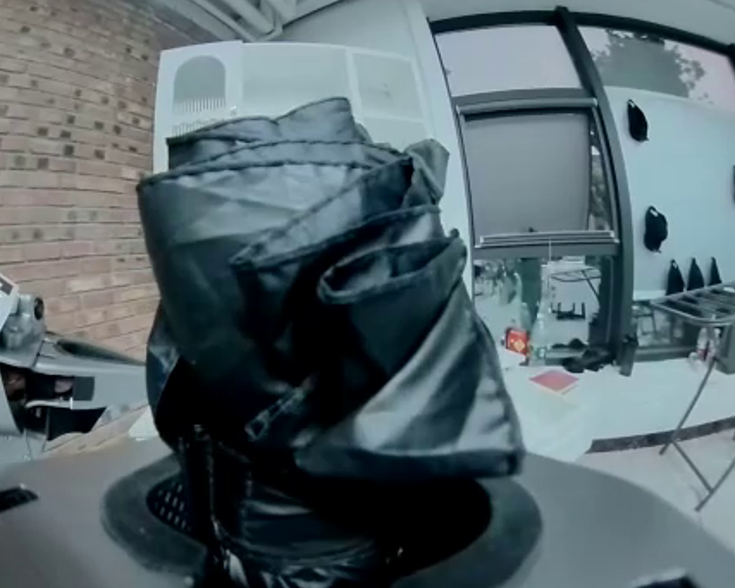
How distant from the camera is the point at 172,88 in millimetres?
580

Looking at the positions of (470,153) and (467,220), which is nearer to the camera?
(467,220)

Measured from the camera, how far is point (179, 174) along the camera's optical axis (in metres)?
0.065

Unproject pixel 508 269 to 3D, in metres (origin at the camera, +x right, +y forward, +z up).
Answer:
(0.858, 1.523, 0.151)

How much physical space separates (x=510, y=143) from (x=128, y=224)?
193.2 centimetres

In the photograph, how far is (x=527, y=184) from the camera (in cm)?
136.4

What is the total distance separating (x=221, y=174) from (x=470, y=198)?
5.001 feet

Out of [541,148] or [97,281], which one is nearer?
[97,281]

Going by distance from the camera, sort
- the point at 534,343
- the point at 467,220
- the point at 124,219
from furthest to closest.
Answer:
1. the point at 534,343
2. the point at 467,220
3. the point at 124,219

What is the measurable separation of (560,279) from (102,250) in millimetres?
2220

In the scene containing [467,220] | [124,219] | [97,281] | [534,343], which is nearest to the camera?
[97,281]

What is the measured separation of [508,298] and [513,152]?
2.809 ft

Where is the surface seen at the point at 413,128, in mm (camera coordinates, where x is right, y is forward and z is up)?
(205, 965, 668)

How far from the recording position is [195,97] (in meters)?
0.616

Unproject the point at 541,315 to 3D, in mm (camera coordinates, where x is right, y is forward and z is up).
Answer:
(963, 1343, -112)

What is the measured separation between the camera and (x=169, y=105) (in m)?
0.586

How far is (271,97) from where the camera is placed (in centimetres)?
72.4

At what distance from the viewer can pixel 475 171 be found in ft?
4.685

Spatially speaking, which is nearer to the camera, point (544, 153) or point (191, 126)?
point (191, 126)

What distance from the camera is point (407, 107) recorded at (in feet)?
3.026

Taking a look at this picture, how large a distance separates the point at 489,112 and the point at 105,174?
190.0 centimetres

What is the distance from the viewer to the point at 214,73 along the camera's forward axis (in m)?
0.626

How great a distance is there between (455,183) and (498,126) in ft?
2.222
